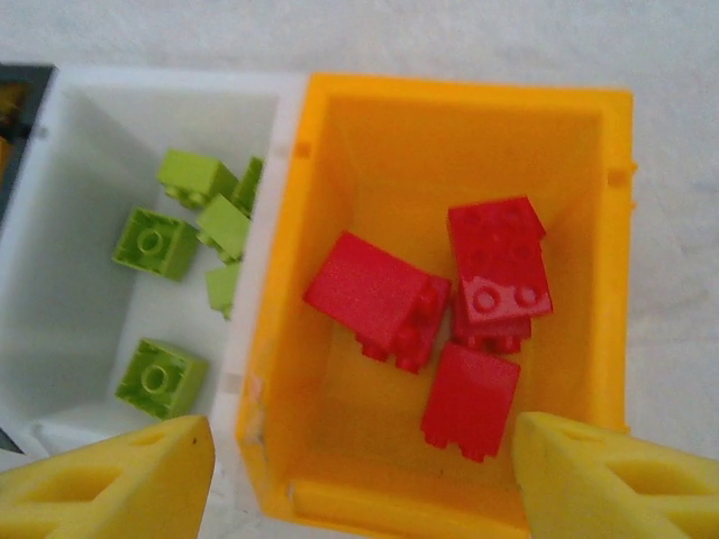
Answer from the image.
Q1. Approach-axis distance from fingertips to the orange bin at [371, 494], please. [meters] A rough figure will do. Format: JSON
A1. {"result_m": 0.05}

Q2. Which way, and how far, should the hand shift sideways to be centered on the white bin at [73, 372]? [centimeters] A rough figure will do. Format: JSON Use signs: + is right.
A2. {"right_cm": -14}

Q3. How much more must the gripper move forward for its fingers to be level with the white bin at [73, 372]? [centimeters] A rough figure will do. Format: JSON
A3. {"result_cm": 11}

